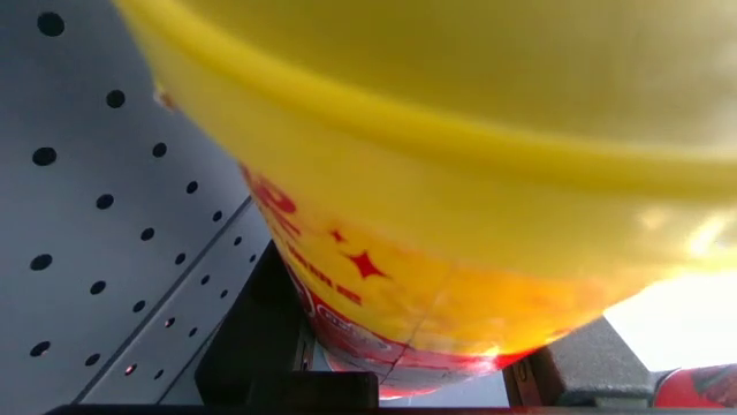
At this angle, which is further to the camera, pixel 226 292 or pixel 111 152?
pixel 226 292

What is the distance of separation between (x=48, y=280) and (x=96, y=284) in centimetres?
1.9

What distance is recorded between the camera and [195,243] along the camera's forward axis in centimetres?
18.7

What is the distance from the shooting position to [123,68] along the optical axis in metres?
0.119

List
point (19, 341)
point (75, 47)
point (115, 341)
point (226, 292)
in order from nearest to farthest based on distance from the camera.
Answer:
point (75, 47) → point (19, 341) → point (115, 341) → point (226, 292)

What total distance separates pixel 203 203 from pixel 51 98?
79 mm

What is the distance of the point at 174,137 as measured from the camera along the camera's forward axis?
0.490 feet

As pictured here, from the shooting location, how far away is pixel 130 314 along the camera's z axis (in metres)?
0.170

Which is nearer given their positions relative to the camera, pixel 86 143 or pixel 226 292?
pixel 86 143

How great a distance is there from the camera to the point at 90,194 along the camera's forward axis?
0.130 metres

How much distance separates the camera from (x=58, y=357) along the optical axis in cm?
14.9

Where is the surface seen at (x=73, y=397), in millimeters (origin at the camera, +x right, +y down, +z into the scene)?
(-128, 80, 162)

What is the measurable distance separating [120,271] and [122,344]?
0.043 meters

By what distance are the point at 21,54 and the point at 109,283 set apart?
0.092 m

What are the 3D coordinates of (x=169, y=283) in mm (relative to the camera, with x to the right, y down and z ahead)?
(-96, 34, 183)

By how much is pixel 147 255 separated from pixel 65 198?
47 mm

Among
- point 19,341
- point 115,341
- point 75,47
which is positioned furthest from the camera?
point 115,341

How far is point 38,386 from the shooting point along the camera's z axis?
14.7 cm

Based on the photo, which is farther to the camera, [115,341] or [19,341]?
[115,341]

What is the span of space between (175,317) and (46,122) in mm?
118

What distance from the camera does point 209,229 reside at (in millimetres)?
191

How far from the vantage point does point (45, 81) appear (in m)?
0.103

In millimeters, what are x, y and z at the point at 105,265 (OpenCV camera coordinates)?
(-104, 21, 148)
